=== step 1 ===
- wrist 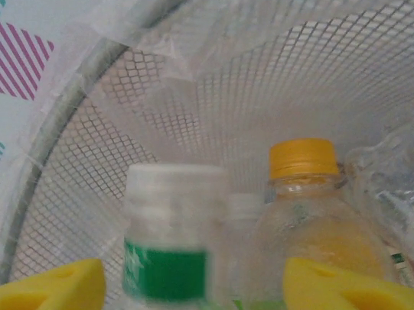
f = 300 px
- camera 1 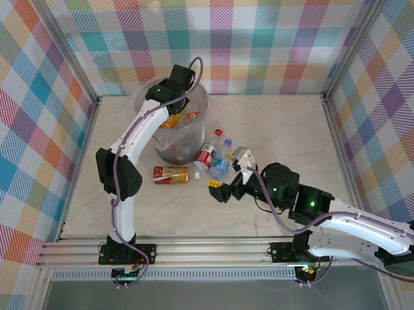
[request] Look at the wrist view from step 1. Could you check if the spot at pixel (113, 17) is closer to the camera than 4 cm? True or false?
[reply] false
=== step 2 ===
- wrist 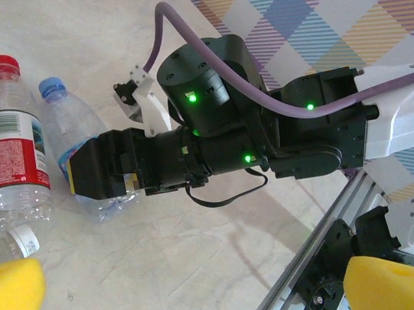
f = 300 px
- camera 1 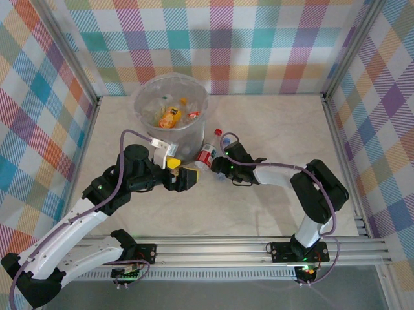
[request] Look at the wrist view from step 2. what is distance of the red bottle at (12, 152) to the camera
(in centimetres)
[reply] ~28.8 cm
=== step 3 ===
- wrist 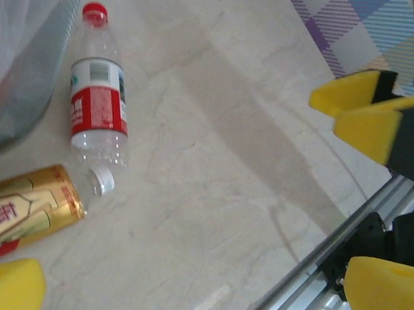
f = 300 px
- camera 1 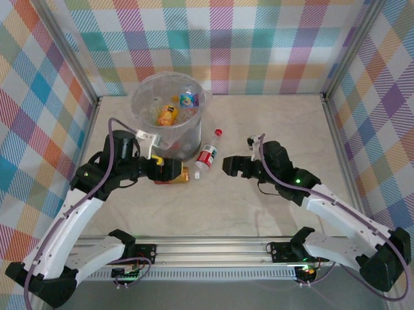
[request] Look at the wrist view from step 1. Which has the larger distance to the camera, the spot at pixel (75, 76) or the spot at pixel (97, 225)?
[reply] the spot at pixel (97, 225)
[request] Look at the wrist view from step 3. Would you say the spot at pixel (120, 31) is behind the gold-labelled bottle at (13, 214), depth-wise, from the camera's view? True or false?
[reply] true
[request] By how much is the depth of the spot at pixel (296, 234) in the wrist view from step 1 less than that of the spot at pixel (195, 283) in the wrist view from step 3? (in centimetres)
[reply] 24.7 cm
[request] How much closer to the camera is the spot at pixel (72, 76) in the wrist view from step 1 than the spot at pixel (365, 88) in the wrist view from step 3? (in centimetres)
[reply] 16.3 cm
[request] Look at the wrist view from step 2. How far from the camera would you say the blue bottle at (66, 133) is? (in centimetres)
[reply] ~35.6 cm
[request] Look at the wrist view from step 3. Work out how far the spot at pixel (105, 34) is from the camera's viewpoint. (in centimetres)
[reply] ~40.4 cm
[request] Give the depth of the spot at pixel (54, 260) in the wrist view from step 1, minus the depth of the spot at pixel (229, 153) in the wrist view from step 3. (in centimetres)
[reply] -32.9 cm
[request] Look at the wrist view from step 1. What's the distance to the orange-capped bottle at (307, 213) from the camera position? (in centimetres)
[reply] ~12.9 cm
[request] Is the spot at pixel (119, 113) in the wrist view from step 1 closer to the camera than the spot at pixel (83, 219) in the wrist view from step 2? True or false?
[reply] true
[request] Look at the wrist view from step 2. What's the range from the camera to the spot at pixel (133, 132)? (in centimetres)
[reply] ~28.3 cm
